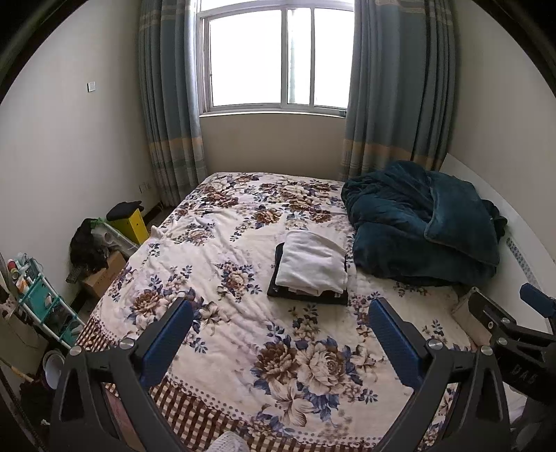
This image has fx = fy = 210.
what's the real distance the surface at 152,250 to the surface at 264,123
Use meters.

That's roughly 1.22 m.

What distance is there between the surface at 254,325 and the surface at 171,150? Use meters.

About 1.66 m, straight-line.

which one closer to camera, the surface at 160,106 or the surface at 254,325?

The surface at 254,325 is nearer the lens.

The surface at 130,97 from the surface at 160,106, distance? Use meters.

Around 0.33 m.

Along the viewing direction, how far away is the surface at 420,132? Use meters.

1.16 m, roughly.

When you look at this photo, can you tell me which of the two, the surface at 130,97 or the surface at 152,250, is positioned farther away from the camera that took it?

The surface at 130,97 is further.

